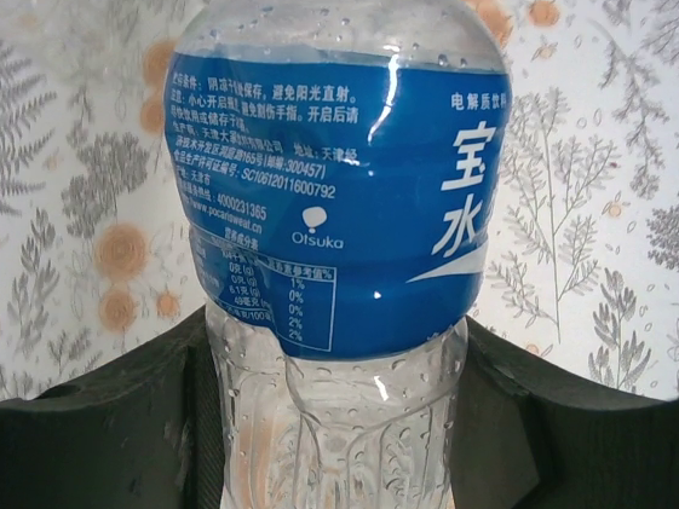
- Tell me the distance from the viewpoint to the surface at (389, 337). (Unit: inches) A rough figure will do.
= 3
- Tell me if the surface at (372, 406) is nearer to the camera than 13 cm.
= yes
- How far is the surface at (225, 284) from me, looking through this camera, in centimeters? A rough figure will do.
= 8
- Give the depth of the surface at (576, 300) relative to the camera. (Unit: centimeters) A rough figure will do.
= 31
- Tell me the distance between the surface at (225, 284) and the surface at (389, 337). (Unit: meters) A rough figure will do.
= 0.03
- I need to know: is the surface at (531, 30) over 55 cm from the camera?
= no
